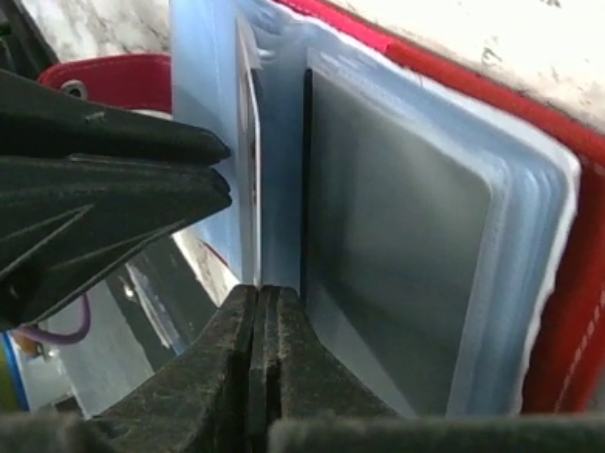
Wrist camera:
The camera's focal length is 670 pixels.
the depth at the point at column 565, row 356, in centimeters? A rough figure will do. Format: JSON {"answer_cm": 11}
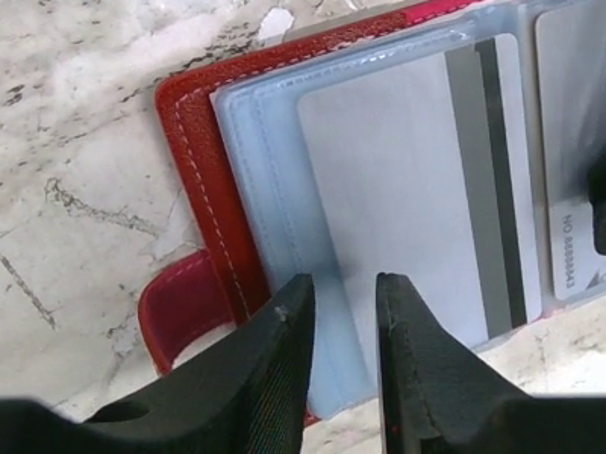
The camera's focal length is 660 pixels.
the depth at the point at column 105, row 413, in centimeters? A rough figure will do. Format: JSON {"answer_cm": 8}
